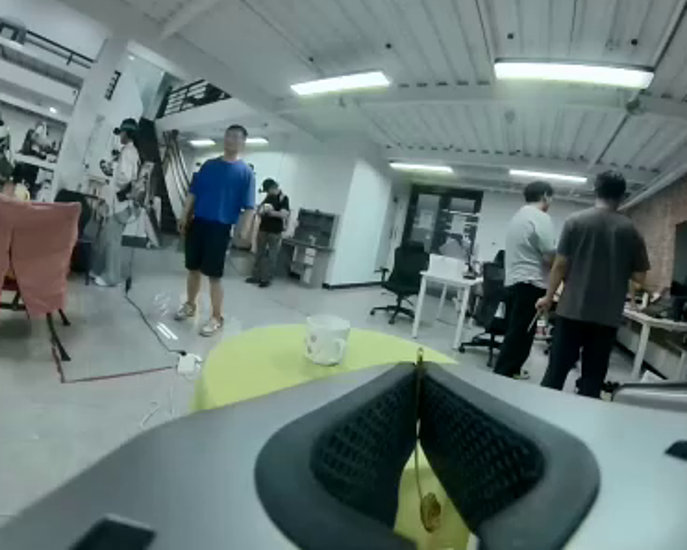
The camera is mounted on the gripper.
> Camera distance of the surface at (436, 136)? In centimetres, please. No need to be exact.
439
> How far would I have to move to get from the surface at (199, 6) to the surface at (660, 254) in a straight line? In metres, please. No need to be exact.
6.72
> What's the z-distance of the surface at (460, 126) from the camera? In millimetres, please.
3801
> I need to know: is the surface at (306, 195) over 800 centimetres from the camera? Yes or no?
No.
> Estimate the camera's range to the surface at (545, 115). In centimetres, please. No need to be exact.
264
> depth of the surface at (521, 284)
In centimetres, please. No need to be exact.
202
